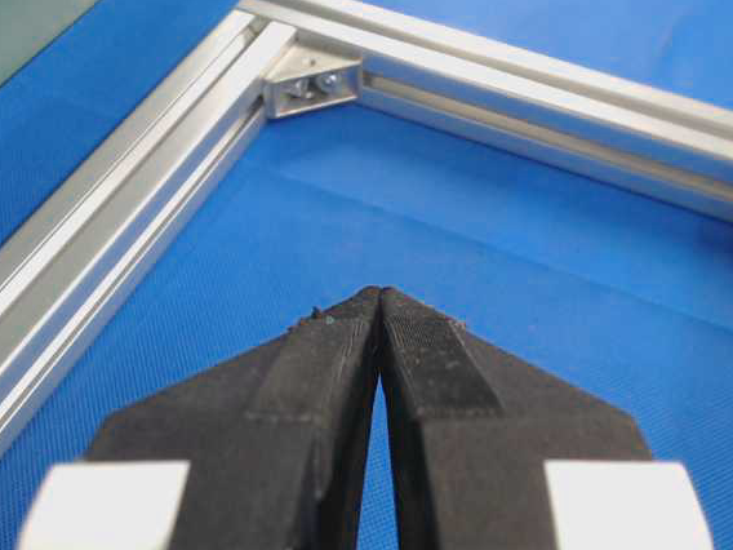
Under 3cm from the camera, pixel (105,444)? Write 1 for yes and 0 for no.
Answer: 0
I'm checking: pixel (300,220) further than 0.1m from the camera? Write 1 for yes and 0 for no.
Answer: 1
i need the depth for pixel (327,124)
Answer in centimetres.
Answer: Estimated at 33.5cm.
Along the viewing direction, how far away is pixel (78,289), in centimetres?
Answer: That's 24.4cm.
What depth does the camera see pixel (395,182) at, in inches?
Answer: 12.4in.
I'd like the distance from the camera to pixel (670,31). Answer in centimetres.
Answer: I'd estimate 39.6cm.
